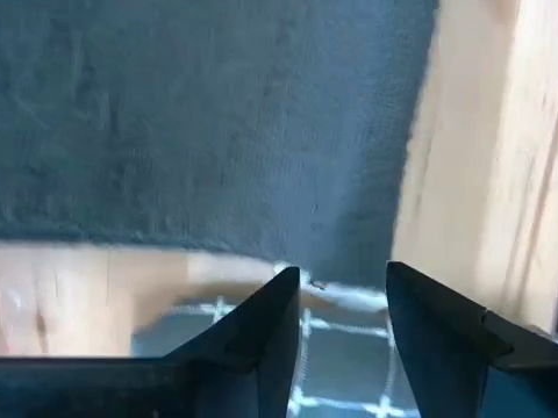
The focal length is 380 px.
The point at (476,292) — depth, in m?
0.178 m
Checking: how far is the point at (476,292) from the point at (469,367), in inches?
5.4 in
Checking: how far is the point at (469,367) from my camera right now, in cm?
5.9 cm
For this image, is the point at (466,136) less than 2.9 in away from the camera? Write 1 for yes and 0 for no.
0
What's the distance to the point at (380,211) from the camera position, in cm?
16.5 cm
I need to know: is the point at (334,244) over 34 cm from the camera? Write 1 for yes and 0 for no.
0
